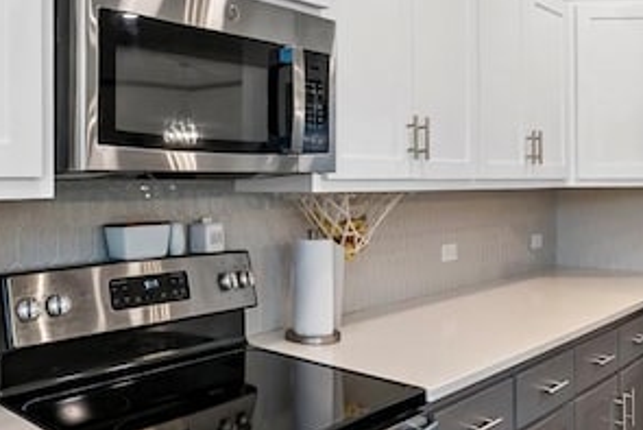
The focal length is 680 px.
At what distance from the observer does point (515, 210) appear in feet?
12.2

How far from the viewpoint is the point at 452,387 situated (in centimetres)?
180

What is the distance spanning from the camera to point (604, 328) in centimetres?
270

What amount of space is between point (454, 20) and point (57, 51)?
1642 millimetres

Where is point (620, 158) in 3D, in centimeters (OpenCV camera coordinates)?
(140, -28, 347)

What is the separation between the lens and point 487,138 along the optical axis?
8.99ft

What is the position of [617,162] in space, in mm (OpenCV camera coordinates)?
(1390, -261, 3473)

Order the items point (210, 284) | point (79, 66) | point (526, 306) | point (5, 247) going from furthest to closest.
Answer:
point (526, 306) → point (210, 284) → point (5, 247) → point (79, 66)

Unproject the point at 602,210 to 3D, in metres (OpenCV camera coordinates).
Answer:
(1.52, -0.04, 4.01)

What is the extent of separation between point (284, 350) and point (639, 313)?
171cm

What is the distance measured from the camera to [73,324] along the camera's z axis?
1572 mm

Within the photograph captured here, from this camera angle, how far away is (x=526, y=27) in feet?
9.87

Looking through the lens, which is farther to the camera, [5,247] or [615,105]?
[615,105]

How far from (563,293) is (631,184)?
0.71 metres

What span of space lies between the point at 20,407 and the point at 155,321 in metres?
0.39

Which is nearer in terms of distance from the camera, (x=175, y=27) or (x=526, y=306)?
(x=175, y=27)

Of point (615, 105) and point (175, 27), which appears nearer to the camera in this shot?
point (175, 27)

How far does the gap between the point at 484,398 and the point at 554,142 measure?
1.65 metres

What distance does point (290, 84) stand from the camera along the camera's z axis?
1.73m

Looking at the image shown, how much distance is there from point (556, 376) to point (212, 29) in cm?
159

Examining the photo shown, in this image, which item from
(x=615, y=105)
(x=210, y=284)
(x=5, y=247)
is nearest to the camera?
(x=5, y=247)

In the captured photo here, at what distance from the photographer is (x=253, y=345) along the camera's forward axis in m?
2.08

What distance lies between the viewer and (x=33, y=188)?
126cm
